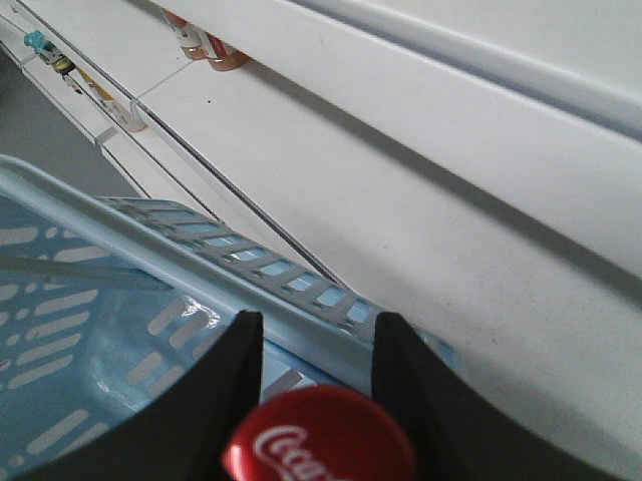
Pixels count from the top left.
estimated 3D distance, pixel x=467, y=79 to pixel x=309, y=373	0.085 metres.
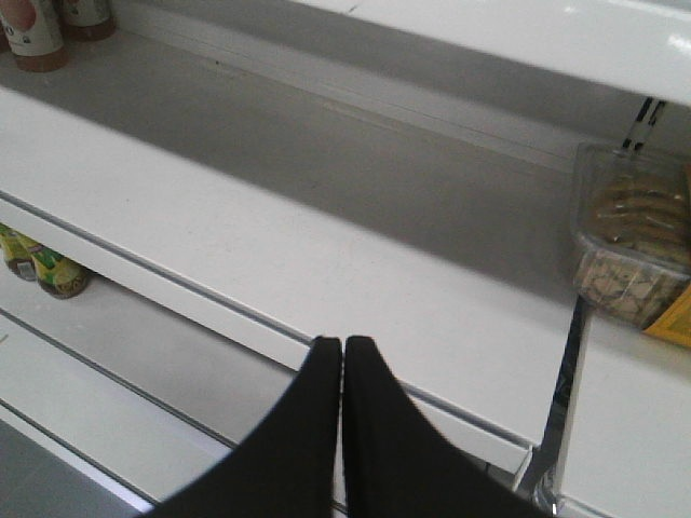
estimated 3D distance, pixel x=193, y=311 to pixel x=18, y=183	0.248 metres.
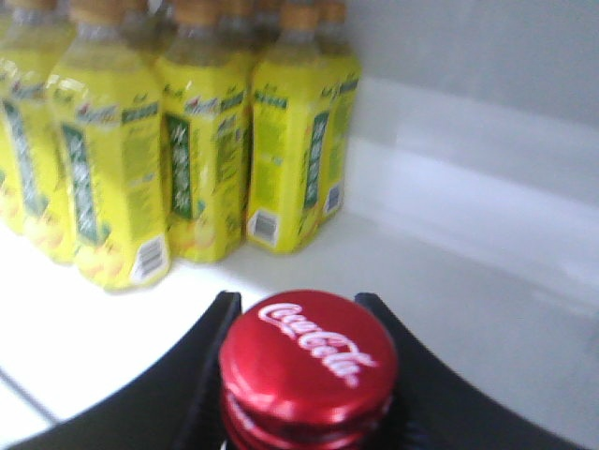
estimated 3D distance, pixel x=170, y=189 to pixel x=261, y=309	0.303 metres.
